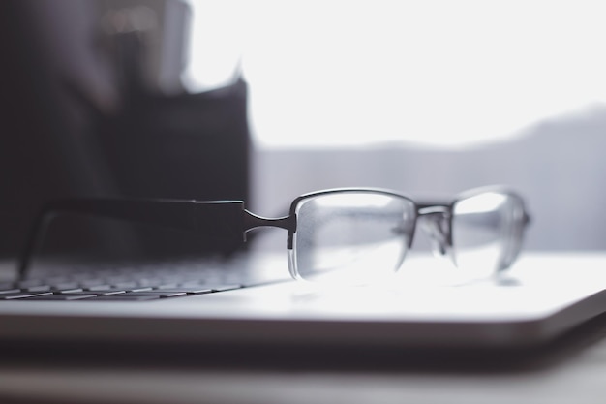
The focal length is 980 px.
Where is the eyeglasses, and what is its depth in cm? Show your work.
Location: (334, 230)
Opposite edges: (36, 222), (520, 233)
Apparent size = √((520 - 36)² + (233 - 222)²) = 484 px
Physical size ≈ 17.4 cm
Distance = focal length · physical size / apparent size = 980 · 17.4 / 484 = 35.2 cm
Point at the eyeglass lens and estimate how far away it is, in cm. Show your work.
Location: (350, 236)
Opposite edges: (289, 251), (414, 221)
Apparent size = √((414 - 289)² + (251 - 221)²) = 129 px
Physical size ≈ 4.5 cm
Distance = focal length · physical size / apparent size = 980 · 4.5 / 129 = 34.2 cm
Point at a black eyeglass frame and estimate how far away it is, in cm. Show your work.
Location: (231, 217)
Opposite edges: (34, 221), (526, 213)
Apparent size = √((526 - 34)² + (221 - 213)²) = 492 px
Physical size ≈ 15.3 cm
Distance = focal length · physical size / apparent size = 980 · 15.3 / 492 = 30.5 cm
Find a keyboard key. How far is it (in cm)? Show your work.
Location: (59, 297)
Opposite edges: (21, 298), (96, 295)
Apparent size = √((96 - 21)² + (298 - 295)²) = 75 px
Physical size ≈ 2.1 cm
Distance = focal length · physical size / apparent size = 980 · 2.1 / 75 = 27.4 cm
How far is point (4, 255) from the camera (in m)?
0.47
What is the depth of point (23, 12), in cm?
47.7
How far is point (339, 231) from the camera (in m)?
0.35
